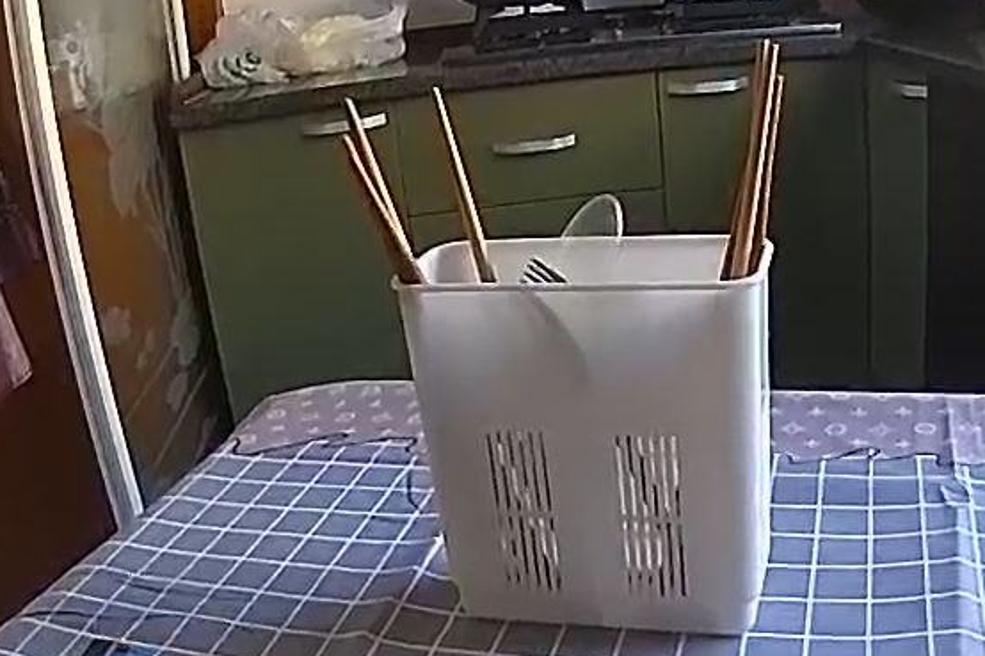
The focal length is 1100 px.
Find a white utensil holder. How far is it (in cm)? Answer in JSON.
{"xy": [592, 427], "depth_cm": 42.4}
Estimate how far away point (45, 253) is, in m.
1.329
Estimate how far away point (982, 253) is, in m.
1.597
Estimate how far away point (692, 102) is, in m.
1.947
